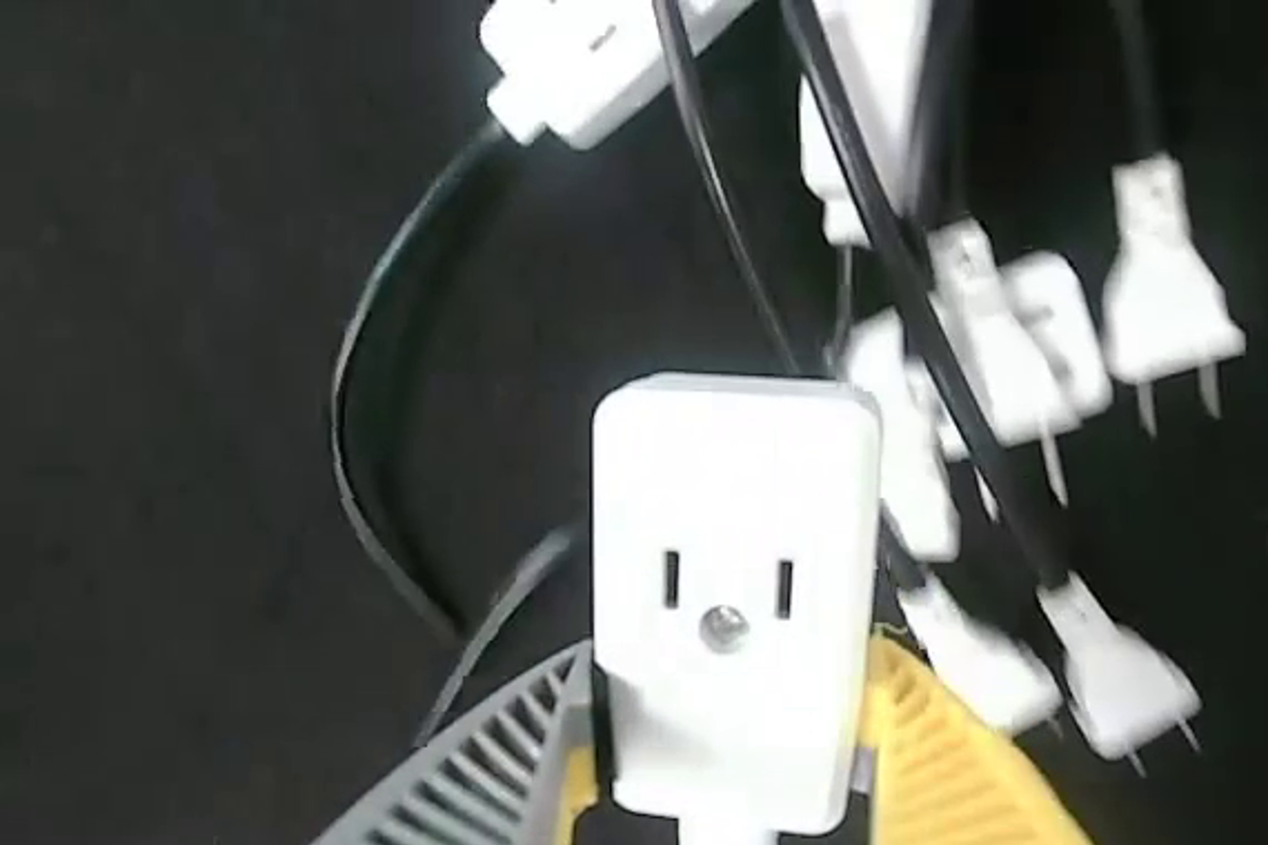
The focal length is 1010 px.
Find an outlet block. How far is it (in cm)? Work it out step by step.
Pixel: (735, 579)
Endpoints: (593, 618), (868, 630)
Span in pixels = √((868 - 593)² + (630 - 618)²) = 275 px
Real span ≈ 3.3 cm
Depth = focal length × real span / span in pixels = 1010 × 3.3 / 275 = 12.1 cm
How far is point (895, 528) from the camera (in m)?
0.203
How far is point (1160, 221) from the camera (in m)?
0.203
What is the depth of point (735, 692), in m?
0.120
